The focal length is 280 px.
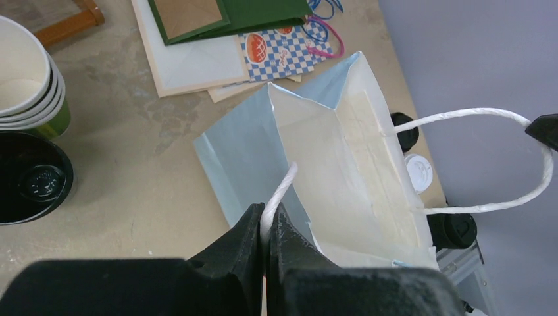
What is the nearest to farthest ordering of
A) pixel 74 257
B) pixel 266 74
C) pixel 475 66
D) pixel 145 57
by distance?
1. pixel 74 257
2. pixel 145 57
3. pixel 266 74
4. pixel 475 66

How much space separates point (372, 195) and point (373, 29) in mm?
546

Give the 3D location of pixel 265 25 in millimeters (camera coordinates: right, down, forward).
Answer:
(-32, -240, 500)

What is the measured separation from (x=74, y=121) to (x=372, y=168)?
392 mm

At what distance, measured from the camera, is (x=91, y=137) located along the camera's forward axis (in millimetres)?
387

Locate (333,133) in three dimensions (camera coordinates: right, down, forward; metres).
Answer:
(0.041, -0.022, 0.235)

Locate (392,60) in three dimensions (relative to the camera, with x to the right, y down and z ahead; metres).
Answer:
(0.259, -0.238, 0.667)

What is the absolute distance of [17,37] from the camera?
242 mm

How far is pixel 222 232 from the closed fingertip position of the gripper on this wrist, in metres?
0.320

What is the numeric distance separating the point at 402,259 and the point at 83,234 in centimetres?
38.6

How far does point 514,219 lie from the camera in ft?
1.956

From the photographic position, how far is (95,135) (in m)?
0.390

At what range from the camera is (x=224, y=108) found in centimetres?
47.5

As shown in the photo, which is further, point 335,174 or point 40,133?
point 40,133

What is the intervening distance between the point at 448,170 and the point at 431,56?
10.87 inches

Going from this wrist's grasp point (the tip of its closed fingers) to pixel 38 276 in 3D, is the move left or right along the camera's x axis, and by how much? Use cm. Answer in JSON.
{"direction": "left", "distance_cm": 2.0}

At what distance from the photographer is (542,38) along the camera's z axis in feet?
1.564

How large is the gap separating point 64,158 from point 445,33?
71.3cm

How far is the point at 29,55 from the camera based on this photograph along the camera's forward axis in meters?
0.253

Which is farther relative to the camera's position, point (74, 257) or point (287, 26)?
point (287, 26)

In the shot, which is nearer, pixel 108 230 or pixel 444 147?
pixel 108 230

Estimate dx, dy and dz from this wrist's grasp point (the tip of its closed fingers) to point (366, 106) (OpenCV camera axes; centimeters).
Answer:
(7.7, -6.9, 8.6)

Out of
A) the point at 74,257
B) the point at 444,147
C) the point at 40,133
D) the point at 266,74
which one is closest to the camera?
the point at 40,133

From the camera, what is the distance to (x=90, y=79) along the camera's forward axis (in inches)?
15.62

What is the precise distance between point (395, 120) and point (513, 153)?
239 millimetres

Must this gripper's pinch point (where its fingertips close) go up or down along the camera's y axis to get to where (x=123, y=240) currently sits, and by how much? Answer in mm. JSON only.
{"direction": "down", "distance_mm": 85}

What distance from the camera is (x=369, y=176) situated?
24.6cm
